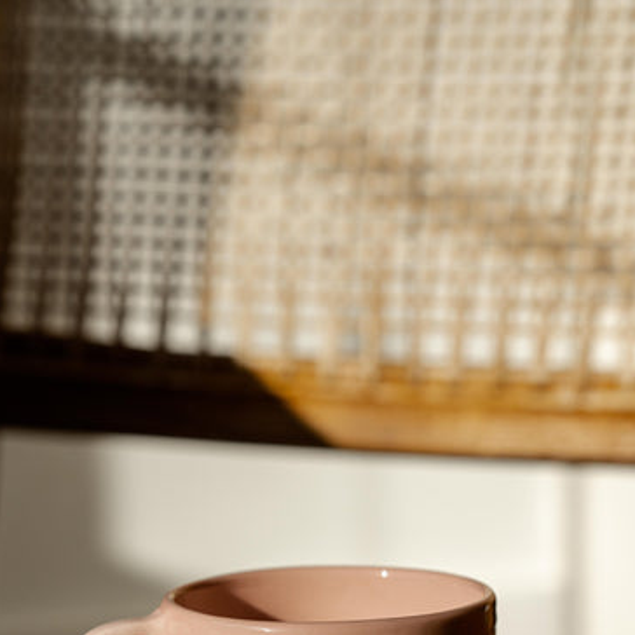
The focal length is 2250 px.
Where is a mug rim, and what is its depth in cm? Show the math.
Location: (330, 630)
Opposite edges: (166, 620), (494, 613)
Apparent span = √((494 - 166)² + (620 - 613)²) = 328 px
True span ≈ 8.5 cm
Distance = focal length · true span / apparent span = 2250 · 8.5 / 328 = 58.3 cm
